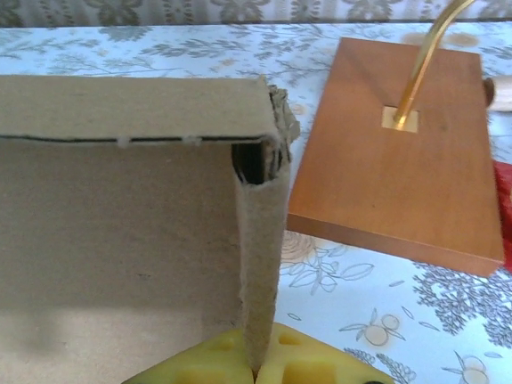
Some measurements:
If I want the fingers aimed exactly at the paper box @ (109, 247), how do I shift them without going forward in inches? -> Left: 1.6 inches, up: 0.8 inches.
If I want the fingers aimed exactly at the thin gold rod @ (434, 37), how do I shift them without going forward in inches? -> Right: 4.3 inches, up: 3.1 inches.
how far do the fingers have to go forward to get to the paper box @ (109, 247)
Use inches. -> 0.7 inches.
How far ahead of your fingertips is the thin gold rod @ (434, 37), counting only the way the gripper faces in inches? -> 6.1 inches.
